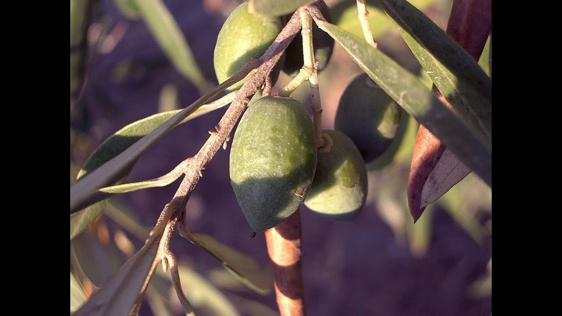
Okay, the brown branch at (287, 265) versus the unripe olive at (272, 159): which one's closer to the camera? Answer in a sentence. Of the unripe olive at (272, 159) and the brown branch at (287, 265), the one nearer the lens is the unripe olive.
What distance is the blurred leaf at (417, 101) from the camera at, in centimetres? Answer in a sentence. Along the camera's viewing axis, the blurred leaf at (417, 101) is 9.1 cm out.
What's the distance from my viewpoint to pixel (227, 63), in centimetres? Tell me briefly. From the lens, pixel (227, 63) is about 12.5 cm away.
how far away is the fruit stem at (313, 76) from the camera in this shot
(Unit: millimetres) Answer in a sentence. The fruit stem at (313, 76) lies at roughly 111 mm from the camera.
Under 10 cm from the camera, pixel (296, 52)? No
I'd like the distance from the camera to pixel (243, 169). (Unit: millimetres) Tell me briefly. Pixel (243, 169) appears at a camera distance of 105 mm.
